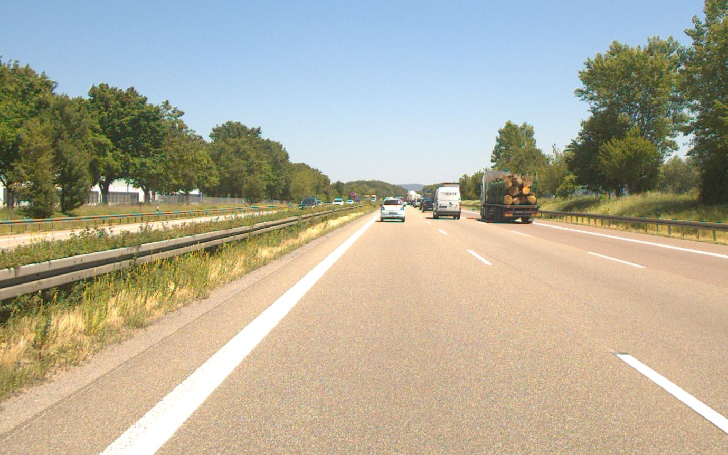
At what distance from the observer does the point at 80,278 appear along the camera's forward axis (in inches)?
434

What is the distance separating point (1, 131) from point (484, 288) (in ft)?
214

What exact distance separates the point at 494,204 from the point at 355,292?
171 feet

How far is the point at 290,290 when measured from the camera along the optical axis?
14488mm

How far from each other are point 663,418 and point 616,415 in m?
0.33

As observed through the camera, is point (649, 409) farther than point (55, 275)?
No

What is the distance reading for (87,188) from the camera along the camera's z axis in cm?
7109

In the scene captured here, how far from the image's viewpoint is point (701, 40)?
54.6m

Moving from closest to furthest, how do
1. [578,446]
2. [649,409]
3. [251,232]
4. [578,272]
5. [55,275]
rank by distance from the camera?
[578,446]
[649,409]
[55,275]
[578,272]
[251,232]

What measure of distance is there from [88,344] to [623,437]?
18.2 ft

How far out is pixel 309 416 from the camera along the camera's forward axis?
19.9ft

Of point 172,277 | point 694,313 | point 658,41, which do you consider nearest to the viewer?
point 694,313

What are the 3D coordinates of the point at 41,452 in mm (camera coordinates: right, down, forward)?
(-1934, 1288, 5302)

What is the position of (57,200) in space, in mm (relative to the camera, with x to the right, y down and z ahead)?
(-23005, -1933, 65591)

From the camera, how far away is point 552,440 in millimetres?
5463

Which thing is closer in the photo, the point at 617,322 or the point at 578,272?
the point at 617,322

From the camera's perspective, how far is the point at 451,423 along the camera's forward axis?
5949 mm

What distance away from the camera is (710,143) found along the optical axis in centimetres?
4988

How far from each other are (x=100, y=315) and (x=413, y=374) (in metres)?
4.05

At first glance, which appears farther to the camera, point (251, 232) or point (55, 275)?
point (251, 232)

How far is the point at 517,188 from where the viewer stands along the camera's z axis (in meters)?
58.5

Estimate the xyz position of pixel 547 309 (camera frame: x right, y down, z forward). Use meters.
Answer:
(2.63, 1.12, 12.14)

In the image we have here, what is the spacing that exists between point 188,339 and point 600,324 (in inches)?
198
